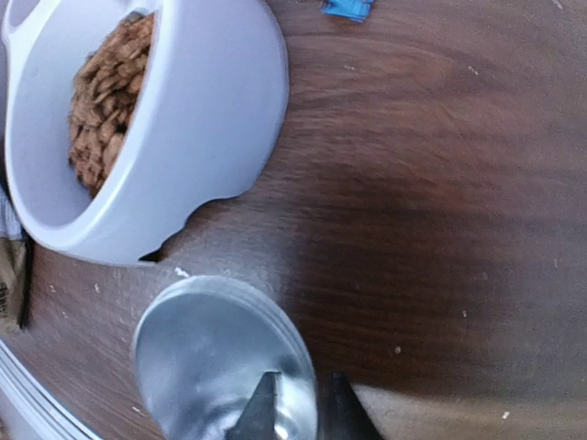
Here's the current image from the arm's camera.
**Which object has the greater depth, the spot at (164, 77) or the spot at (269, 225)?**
spot at (269, 225)

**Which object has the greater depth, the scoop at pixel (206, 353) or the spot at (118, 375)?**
spot at (118, 375)

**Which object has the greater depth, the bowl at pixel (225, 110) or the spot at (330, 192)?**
spot at (330, 192)

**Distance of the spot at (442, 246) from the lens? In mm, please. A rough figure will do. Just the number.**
101

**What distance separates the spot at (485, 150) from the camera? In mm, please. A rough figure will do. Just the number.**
94

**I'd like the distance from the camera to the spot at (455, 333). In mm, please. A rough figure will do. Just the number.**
101

